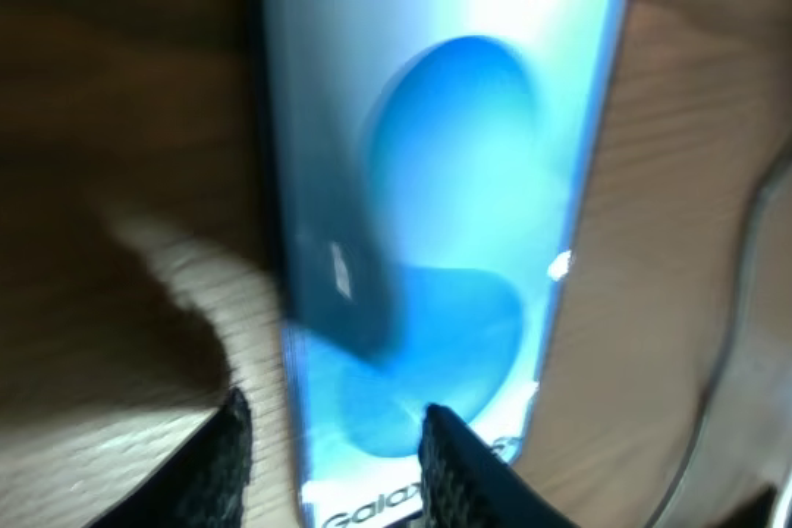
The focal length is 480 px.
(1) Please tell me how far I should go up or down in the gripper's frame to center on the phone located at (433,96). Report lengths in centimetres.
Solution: 6.2 centimetres up
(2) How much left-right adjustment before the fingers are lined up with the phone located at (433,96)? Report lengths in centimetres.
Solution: 1.8 centimetres right
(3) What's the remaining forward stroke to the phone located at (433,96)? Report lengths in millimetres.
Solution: 17 millimetres
